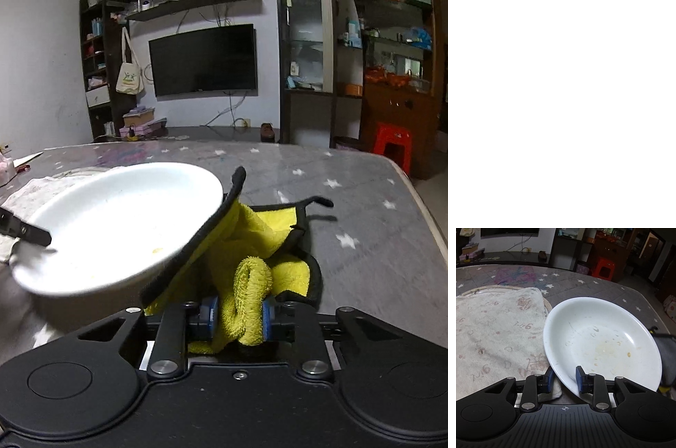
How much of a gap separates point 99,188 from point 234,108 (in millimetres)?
2193

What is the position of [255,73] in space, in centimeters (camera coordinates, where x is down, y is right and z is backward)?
(-130.1, 25.3, -193.6)

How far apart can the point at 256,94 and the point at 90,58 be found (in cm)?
177.4

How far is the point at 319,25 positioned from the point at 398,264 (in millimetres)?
1921

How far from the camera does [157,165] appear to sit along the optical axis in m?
0.268

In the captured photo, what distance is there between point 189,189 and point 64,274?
140 mm

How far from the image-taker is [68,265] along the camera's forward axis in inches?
8.06

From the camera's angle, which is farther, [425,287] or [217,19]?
[217,19]

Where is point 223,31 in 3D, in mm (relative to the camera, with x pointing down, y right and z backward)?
(-1671, -37, -1774)

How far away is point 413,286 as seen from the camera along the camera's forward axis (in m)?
0.168

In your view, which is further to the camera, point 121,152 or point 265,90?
point 265,90

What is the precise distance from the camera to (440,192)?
1624 millimetres

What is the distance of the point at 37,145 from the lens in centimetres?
182.9

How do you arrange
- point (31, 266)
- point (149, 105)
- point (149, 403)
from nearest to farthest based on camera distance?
point (149, 403) < point (31, 266) < point (149, 105)

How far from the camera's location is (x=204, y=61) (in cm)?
199.6

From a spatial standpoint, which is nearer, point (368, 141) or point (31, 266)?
point (31, 266)

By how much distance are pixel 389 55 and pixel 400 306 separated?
2468 mm

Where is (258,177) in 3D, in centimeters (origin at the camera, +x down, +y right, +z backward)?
(-6.7, 5.0, -36.6)

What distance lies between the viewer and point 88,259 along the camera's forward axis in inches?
8.54

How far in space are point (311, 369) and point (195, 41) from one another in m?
2.517

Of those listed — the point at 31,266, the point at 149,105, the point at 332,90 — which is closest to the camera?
the point at 31,266

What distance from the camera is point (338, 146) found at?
5.682 ft

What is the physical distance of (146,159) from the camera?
482 millimetres
